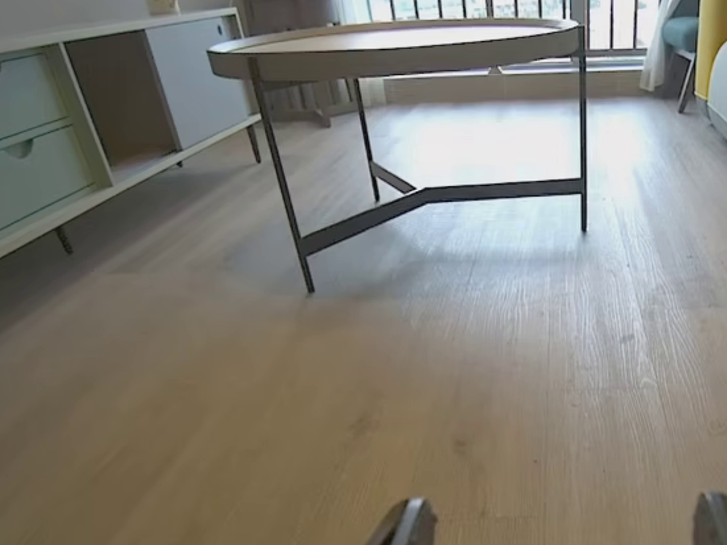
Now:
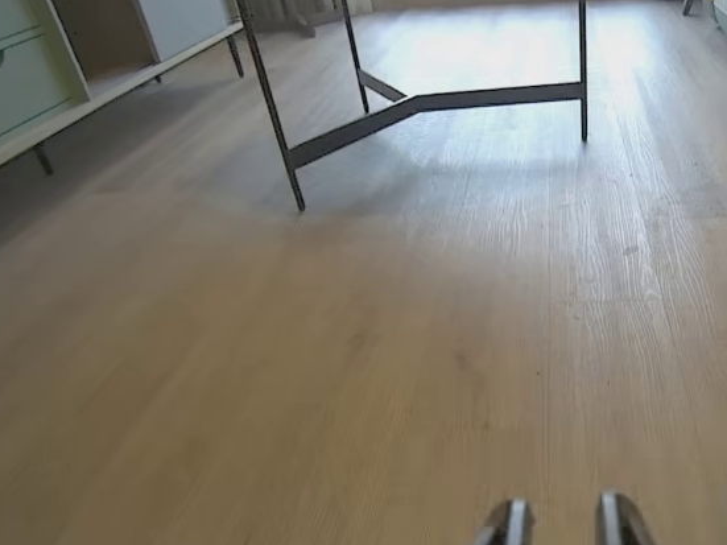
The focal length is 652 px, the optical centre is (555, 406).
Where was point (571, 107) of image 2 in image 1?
[572, 200]
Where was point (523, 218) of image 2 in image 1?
[524, 306]
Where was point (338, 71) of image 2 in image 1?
[351, 162]
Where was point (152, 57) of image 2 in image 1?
[174, 145]
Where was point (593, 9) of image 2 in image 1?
[593, 106]
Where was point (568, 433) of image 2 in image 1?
[564, 524]
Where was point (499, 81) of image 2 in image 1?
[504, 172]
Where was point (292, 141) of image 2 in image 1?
[304, 229]
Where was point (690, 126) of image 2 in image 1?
[686, 218]
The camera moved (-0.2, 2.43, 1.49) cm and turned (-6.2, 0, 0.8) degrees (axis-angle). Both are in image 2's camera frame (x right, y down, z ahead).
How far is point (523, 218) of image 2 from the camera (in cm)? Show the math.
In image 1: (524, 306)
Lens distortion: small
Without the rotation = (524, 306) rotated by (6.2, 0, -0.8) degrees = (521, 233)
Disparity in y = 233 - 218 = 15 px
Pixels from centre = 233 - 406 = -173 px
Depth = (focal length × move down - pixels from centre × move ahead) / disparity = (652 × 2.43 - (-173) × 1.49) / 15 = (1584.36 - (-257.77)) / 15 = 1842.13 / 15 = 122.8 cm
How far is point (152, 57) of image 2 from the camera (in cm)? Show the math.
In image 1: (174, 145)
Lens distortion: too large to triangulate
Depth by eye ≈ 172.0 cm
